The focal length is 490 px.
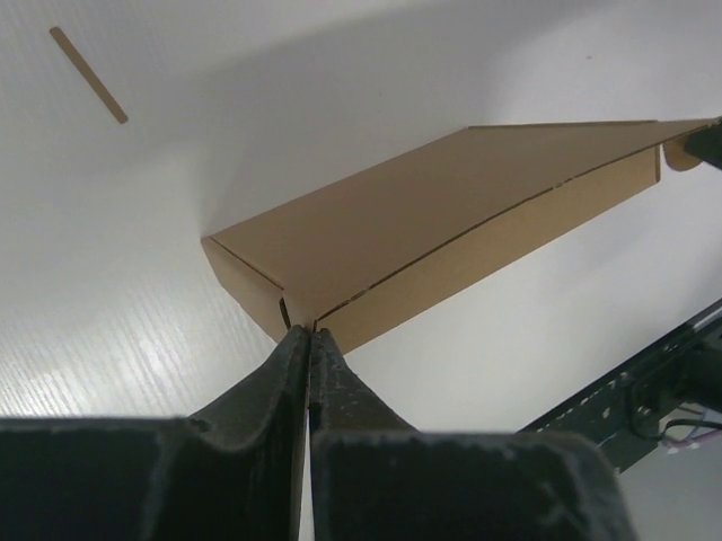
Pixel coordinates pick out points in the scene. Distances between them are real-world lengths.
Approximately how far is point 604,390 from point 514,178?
357 millimetres

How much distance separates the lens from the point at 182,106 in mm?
250

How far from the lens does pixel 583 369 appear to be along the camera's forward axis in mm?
472

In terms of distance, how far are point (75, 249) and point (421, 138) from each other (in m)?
0.22

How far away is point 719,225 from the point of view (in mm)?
526

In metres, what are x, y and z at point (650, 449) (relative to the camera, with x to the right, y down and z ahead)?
(0.325, 0.202, 0.564)

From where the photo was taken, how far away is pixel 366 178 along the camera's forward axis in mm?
289

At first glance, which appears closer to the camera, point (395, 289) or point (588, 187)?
point (395, 289)

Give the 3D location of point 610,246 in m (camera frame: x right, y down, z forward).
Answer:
(0.223, -0.022, 0.448)

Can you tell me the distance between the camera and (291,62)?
27.2cm

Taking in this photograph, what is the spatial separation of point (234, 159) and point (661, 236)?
0.42 m

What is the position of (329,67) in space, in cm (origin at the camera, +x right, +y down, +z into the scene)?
(-1.9, -11.9, 28.4)

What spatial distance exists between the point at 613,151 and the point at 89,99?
24.4 centimetres

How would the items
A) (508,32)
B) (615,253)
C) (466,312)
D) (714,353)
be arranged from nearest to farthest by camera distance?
(508,32) < (466,312) < (615,253) < (714,353)

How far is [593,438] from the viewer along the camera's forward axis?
0.50 metres

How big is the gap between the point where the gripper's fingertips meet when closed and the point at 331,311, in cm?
0.8

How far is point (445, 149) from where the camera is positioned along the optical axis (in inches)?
12.00

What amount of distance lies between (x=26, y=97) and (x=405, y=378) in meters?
0.29

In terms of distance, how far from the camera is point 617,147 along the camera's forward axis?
218mm

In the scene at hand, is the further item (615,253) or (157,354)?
(615,253)

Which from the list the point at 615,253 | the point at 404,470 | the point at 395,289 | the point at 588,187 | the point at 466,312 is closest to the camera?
the point at 404,470

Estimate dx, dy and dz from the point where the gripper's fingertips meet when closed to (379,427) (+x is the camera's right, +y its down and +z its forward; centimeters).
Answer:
(1.8, 0.5, -7.5)

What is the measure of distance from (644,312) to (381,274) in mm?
434

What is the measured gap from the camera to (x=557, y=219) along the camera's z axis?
0.664ft

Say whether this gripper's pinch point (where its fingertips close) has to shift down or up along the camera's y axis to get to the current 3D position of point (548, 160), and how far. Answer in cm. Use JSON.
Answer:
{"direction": "up", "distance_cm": 6.8}

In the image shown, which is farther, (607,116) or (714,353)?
(714,353)

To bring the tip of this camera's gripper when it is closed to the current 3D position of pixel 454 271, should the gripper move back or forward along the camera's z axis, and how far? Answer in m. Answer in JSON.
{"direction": "forward", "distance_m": 0.031}
